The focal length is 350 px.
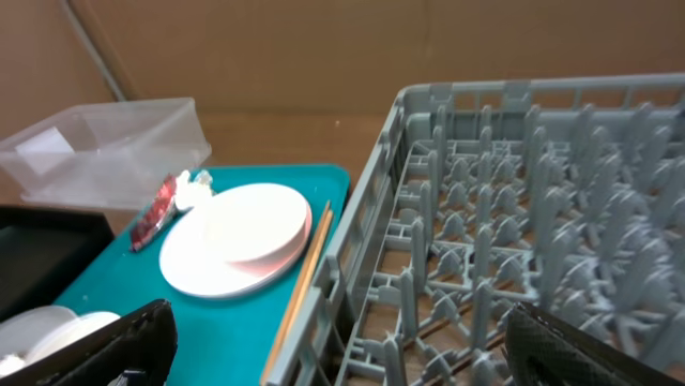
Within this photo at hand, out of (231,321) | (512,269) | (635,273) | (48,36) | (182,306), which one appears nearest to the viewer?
(635,273)

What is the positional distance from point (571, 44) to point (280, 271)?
1.666 feet

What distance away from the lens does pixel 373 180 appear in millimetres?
342

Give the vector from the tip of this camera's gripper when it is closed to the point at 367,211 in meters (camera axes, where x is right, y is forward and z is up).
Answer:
(0.027, 0.237, 0.016)

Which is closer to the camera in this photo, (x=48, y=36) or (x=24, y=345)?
(x=24, y=345)

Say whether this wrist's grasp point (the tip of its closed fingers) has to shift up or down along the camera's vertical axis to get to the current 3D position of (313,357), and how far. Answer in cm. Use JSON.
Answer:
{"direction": "down", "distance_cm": 7.5}

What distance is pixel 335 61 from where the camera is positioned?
648 millimetres

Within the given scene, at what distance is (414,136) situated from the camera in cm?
50.8

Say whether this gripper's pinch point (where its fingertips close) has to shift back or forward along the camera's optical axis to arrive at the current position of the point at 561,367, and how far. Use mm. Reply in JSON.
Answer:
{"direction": "back", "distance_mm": 22}

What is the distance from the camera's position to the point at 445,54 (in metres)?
0.566

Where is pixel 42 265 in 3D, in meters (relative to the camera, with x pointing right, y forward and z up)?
(-0.413, 0.478, -0.102)

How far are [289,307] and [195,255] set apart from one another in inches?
6.00

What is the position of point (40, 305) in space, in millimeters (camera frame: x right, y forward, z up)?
(-342, 393, -129)

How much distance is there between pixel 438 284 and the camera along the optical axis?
1.055 ft

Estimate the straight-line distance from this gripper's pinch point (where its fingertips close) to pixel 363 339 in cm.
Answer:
21.4

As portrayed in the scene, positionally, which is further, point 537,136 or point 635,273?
point 537,136

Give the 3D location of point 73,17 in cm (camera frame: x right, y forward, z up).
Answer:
(-65.7, 84.8, 42.9)

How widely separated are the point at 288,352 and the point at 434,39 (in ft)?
1.714

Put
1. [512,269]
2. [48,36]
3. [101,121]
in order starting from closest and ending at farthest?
[512,269] → [101,121] → [48,36]

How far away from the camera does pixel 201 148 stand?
63.5cm

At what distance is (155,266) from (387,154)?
0.319 meters

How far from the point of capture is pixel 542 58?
0.516 meters

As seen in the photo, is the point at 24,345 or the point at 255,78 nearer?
the point at 24,345

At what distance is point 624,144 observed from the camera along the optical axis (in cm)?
41.5

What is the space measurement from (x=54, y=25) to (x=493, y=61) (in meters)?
0.996

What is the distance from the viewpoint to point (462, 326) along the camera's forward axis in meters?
0.291

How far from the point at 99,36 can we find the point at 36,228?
0.545 meters
